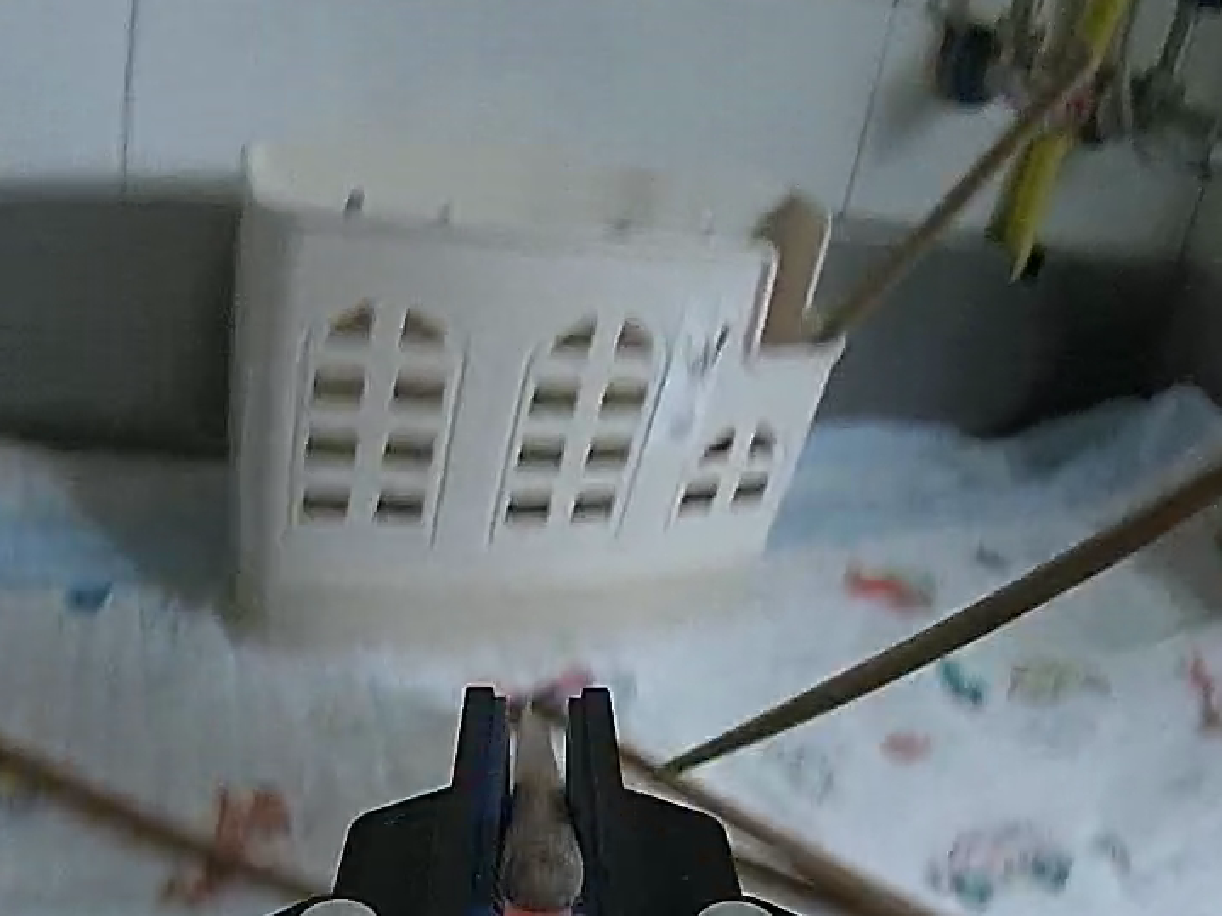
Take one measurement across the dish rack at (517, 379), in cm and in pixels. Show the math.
Real size ≈ 14.3 cm
Edge pixels: (537, 155), (537, 600)
Size in the image = 600 - 155 = 445 px
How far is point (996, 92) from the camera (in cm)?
45.5
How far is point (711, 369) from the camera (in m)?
0.313
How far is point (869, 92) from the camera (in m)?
0.460
